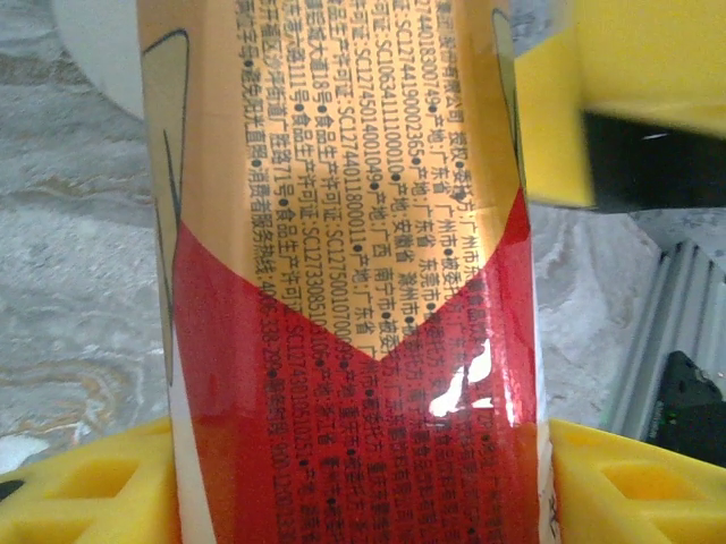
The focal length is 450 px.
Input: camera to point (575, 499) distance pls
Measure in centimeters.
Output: Depth: 6.5 centimeters.
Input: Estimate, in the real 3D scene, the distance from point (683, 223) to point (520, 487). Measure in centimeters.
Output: I get 67.9 centimeters.
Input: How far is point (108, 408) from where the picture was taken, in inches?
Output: I'd estimate 9.1 inches.
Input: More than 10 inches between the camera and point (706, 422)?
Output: Yes.
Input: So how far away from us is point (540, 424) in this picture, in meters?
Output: 0.064 meters from the camera.
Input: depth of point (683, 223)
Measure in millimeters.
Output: Looks like 596 millimeters.
